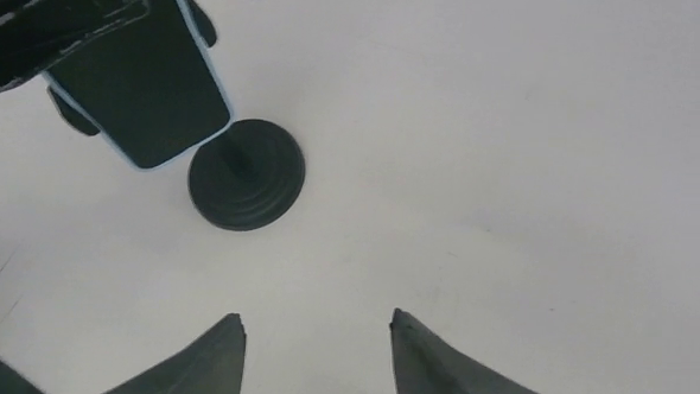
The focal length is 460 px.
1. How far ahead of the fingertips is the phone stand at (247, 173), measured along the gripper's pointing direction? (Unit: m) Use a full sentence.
Projected onto the approach axis, the distance from the fingertips to the phone stand at (247, 173) comes to 0.240m.
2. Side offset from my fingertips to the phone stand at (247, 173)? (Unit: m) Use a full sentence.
Seen from the wrist camera, the phone stand at (247, 173) is offset from the fingertips by 0.064m to the left.
